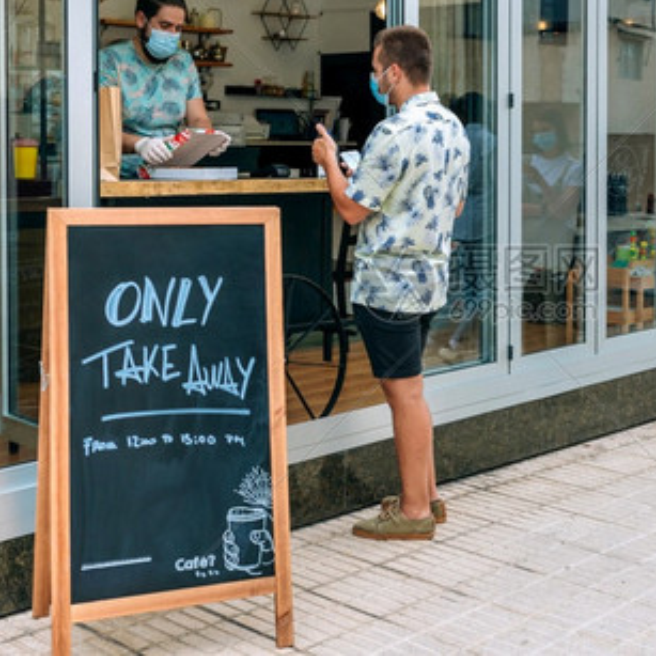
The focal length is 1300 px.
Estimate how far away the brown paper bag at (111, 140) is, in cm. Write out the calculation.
Edge pixels: (110, 86), (111, 181)
Real size ≈ 30.8 cm
Size in pixels = √((111 − 110)² + (181 − 86)²) = 95 px
Distance from the camera = focal length × real size ÷ size in pixels = 1300 × 30.8 ÷ 95 = 421.5 cm
